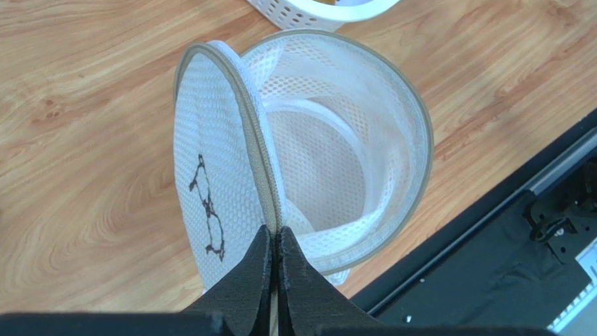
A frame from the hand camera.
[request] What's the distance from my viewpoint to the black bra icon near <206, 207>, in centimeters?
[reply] 17.9 centimeters
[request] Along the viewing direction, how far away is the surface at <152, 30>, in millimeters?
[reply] 374 millimeters
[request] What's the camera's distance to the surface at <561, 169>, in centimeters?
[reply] 46.5 centimeters
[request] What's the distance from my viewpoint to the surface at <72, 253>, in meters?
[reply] 0.324 meters
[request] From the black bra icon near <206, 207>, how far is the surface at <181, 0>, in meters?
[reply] 0.277 meters
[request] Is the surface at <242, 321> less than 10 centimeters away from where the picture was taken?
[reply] yes
